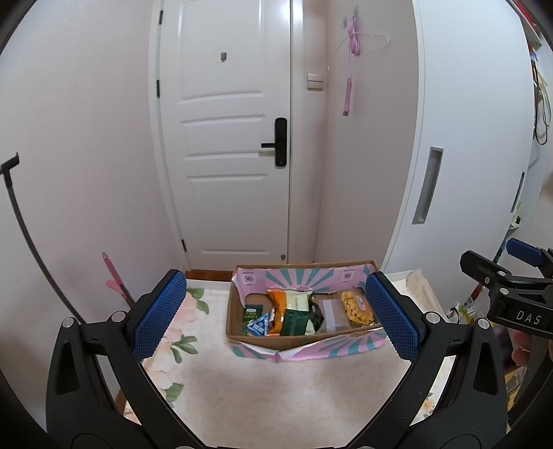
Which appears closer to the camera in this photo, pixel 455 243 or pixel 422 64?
pixel 422 64

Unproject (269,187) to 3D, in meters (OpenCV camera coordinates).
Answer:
(-0.045, -0.136, 1.244)

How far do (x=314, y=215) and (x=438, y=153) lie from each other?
99.7 cm

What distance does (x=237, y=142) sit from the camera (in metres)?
1.114

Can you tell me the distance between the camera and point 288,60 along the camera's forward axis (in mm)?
907

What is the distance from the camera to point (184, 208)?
129.3cm

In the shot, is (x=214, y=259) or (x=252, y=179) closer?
(x=252, y=179)

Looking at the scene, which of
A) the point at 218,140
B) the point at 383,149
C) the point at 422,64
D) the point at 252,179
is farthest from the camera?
the point at 252,179

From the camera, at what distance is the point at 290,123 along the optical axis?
107.3 cm

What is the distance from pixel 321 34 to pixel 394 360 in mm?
1352

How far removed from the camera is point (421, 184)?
40.6 centimetres

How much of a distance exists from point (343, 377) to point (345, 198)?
0.662 metres

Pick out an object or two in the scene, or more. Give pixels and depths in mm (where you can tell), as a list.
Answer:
- pink cord [353,52]
- black lever handle [277,145]: 1117 mm
- table [277,390]: 280 mm
- wire hanger [375,41]
- light switch [316,82]: 959 mm
- white panelled door [228,138]: 1103 mm

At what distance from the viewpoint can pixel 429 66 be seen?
0.276 meters

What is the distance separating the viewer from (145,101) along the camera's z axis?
35.86 inches

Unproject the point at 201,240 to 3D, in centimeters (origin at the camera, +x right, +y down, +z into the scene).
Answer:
(-53.0, 20.8, 141.5)

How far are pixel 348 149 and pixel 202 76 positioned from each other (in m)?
0.847

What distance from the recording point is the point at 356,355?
337 millimetres
